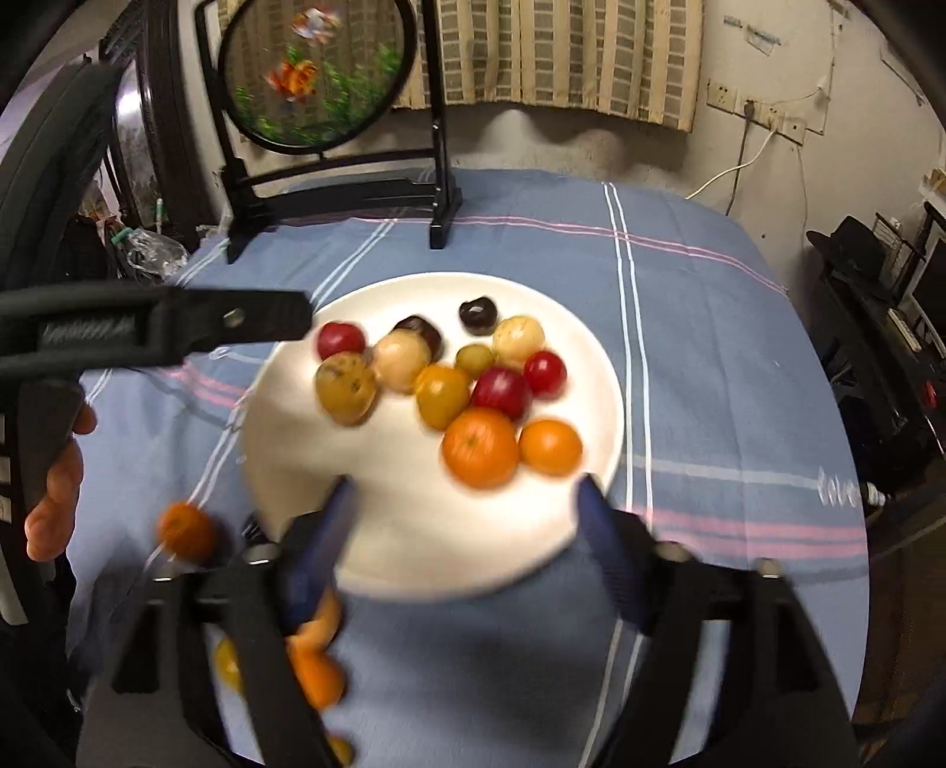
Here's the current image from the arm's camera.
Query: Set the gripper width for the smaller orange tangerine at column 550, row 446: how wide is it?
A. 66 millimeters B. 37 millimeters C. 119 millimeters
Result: B
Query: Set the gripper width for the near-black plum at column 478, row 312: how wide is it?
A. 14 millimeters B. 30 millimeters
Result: B
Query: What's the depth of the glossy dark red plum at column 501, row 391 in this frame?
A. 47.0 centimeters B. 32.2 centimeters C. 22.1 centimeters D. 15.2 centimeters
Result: C
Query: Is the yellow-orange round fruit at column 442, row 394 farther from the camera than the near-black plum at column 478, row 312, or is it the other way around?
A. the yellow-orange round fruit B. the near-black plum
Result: B
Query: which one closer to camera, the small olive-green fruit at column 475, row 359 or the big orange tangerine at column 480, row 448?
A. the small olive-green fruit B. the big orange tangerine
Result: B
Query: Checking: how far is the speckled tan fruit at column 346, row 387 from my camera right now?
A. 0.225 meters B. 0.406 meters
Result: A
